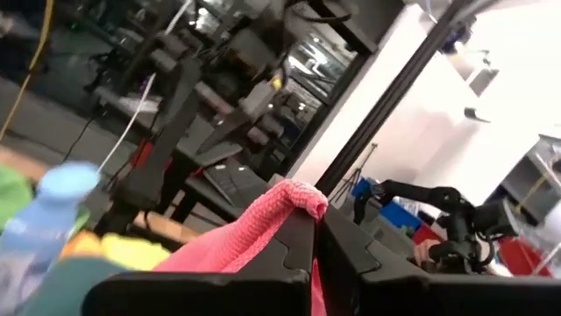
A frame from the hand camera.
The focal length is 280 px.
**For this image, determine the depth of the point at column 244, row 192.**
43.6 inches from the camera.

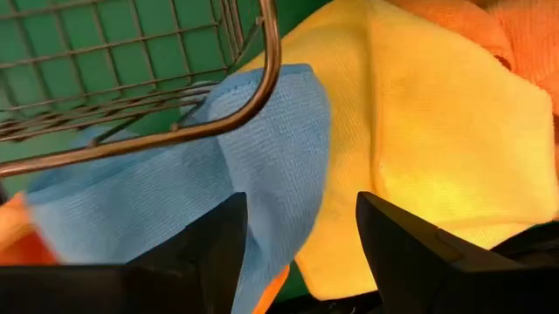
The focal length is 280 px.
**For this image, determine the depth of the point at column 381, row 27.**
5.6 inches from the camera.

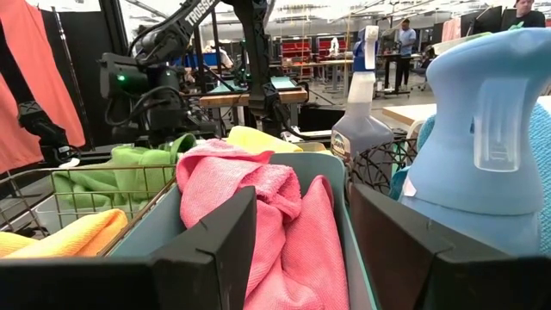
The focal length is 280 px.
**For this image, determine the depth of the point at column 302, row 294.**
9.5 inches from the camera.

